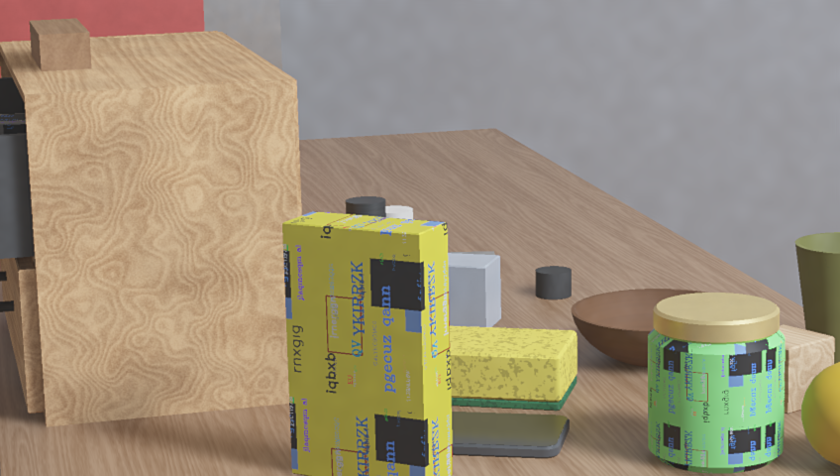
Looking through the camera, the block @ (59, 45) is about 4.9 feet away.
Looking through the camera, the jar @ (716, 383) is about 4.2 feet away.
Looking through the camera, the cap @ (553, 283) is about 5.7 feet away.
